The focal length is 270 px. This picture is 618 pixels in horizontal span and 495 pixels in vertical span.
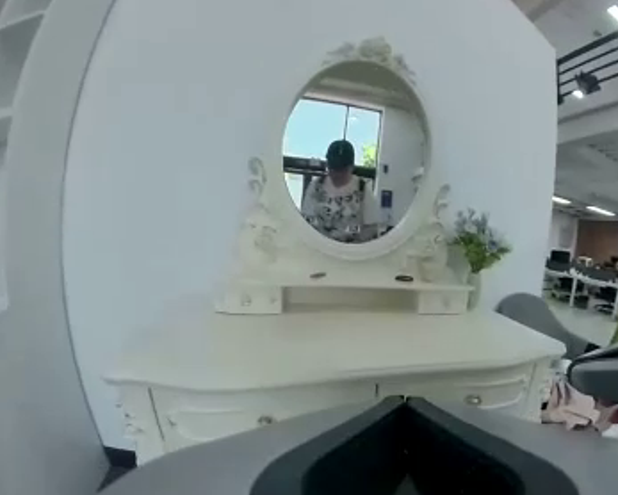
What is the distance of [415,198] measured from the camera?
0.824 meters

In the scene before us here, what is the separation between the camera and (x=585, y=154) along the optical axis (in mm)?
2400

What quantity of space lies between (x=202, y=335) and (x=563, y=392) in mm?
1055

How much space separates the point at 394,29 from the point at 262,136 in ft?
1.877

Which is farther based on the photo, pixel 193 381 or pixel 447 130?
pixel 447 130

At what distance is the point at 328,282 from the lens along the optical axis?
0.741 m

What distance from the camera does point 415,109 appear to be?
0.799 metres

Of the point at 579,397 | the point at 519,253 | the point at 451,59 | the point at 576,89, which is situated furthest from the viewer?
the point at 576,89

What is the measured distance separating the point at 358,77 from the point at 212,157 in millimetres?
506

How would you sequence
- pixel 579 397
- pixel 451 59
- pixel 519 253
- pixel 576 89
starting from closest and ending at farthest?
1. pixel 579 397
2. pixel 451 59
3. pixel 519 253
4. pixel 576 89

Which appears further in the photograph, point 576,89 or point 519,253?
point 576,89

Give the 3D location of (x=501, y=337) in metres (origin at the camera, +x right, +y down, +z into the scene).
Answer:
(0.463, 0.227, 0.525)

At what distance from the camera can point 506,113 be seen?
0.813 meters

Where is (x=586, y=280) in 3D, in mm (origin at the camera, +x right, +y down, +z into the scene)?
(5990, 662, 3797)

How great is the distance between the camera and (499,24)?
77.7cm

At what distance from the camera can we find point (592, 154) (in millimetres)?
2325

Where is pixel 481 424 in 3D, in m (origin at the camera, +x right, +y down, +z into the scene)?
(0.053, 0.060, 0.065)

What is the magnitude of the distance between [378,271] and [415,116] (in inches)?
21.29

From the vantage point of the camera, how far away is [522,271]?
890 mm

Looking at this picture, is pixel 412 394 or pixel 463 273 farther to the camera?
pixel 463 273

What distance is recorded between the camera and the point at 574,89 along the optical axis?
2287 mm

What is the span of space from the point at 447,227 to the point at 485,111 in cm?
48.8

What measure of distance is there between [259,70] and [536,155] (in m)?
1.116
